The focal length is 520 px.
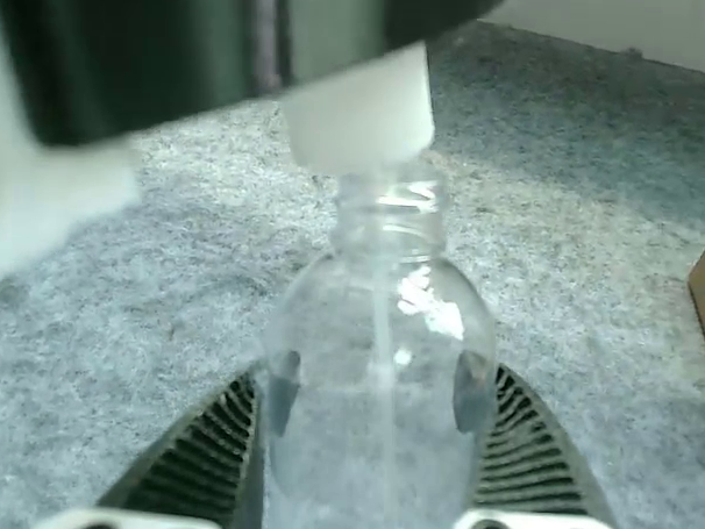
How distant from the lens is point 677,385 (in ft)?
0.687

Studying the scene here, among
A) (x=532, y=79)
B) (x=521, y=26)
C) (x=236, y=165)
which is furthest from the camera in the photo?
(x=521, y=26)

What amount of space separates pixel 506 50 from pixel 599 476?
303 millimetres

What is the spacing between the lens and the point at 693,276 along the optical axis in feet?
0.779

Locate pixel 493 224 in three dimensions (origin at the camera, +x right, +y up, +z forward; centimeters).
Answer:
(7.2, 2.0, 26.7)

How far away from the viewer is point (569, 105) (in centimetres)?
33.6

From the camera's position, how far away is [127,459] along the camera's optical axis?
0.188 meters

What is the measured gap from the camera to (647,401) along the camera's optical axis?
0.671 ft

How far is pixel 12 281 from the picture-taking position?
9.34 inches

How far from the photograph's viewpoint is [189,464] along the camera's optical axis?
8.8 centimetres

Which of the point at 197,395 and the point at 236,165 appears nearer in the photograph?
the point at 197,395

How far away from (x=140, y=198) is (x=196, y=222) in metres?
0.036

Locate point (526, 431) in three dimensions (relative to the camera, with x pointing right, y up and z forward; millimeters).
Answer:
(31, -30, 94)

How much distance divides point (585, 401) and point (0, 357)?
233 mm

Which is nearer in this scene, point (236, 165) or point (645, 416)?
point (645, 416)

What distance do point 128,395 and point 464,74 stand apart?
288 millimetres

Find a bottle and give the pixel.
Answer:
(376, 330)

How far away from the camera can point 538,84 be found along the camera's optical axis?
1.153 feet
